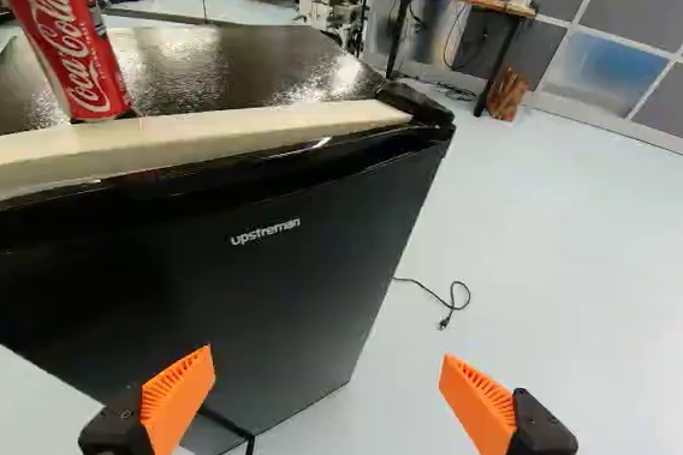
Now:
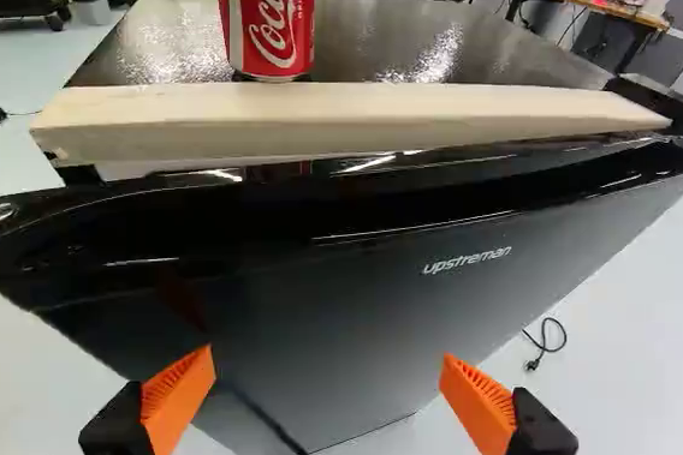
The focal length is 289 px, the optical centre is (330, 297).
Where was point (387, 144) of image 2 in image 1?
[185, 158]
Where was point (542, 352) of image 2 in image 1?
[451, 310]
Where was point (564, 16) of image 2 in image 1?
[449, 12]
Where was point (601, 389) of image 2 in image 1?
[501, 334]
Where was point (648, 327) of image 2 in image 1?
[537, 277]
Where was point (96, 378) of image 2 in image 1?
[27, 408]
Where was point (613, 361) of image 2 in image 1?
[510, 309]
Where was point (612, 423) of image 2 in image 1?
[512, 359]
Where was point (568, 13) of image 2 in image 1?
[452, 9]
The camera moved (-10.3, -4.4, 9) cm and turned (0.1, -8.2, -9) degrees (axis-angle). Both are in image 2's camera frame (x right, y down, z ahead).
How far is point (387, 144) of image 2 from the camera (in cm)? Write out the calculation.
Same point in image 1: (185, 158)
Lens distortion: small
With the camera's turn undone = (185, 158) rotated by (-0.1, 8.2, 9) degrees = (255, 149)
Disparity in x = 255 - 387 = -132 px
Pixels from centre = 255 - 330 = -75 px
Depth = (focal length * move right - pixels from centre * move ahead) / disparity = (289 * (-10.3) - (-75) * 9) / (-132) = (-2976.7 - (-675)) / (-132) = -2301.7 / (-132) = 17.4 cm
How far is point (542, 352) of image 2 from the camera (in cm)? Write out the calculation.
Same point in image 1: (451, 310)
Lens distortion: small
With the camera's turn undone = (451, 310) rotated by (-0.1, 8.2, 9) degrees = (499, 335)
Disparity in x = 499 - 542 = -43 px
Pixels from centre = 499 - 330 = 169 px
Depth = (focal length * move right - pixels from centre * move ahead) / disparity = (289 * (-10.3) - 169 * 9) / (-43) = (-2976.7 - 1521) / (-43) = -4497.7 / (-43) = 104.6 cm
